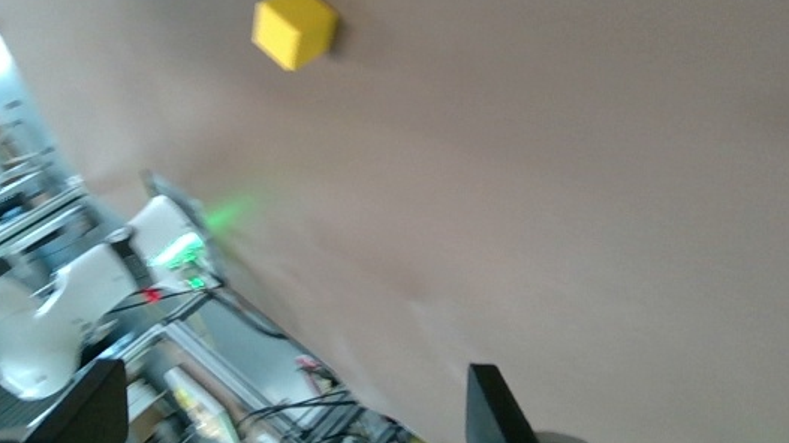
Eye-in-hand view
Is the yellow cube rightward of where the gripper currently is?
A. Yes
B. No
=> B
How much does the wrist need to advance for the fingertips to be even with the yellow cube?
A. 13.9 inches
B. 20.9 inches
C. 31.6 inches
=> A
